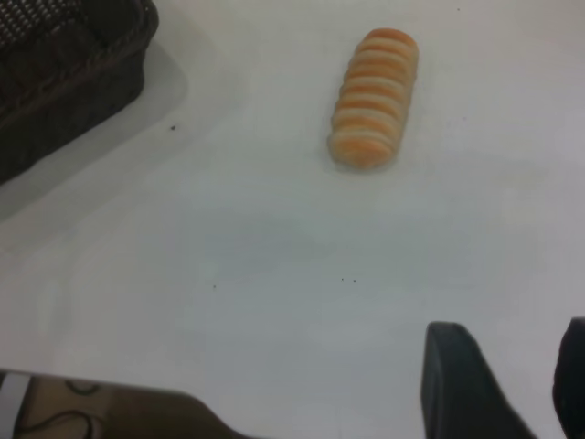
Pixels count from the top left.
In this image, is the bread at (374,96) narrower than 90 mm? Reply YES or NO.
Answer:
YES.
Say the depth of the bread at (374,96).
Answer:
Roughly 480 mm.
In the real world, how long is the bread at (374,96)?
Answer:
Roughly 134 mm.
Give me the range from the camera to the basket at (64,55).
Answer:
Roughly 526 mm.
